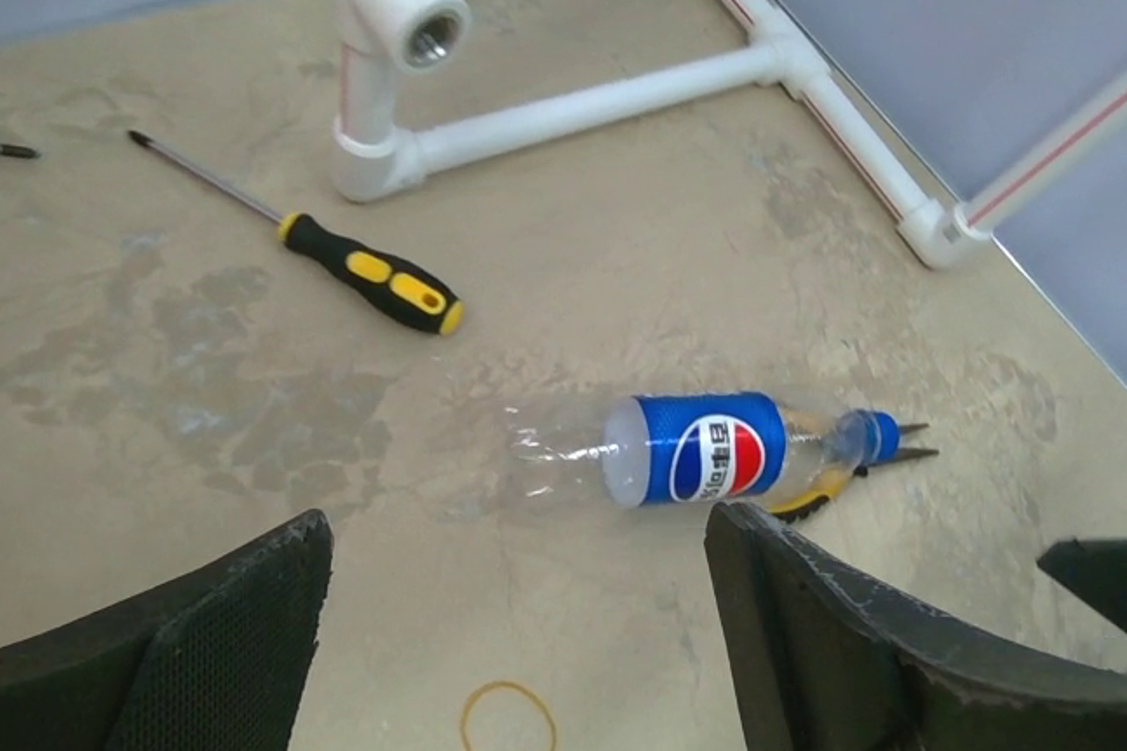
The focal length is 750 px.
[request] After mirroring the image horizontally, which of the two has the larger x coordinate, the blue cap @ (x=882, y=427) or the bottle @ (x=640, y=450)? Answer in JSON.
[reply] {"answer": "the bottle"}
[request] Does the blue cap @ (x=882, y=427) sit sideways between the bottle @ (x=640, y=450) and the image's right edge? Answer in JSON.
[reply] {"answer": "yes"}
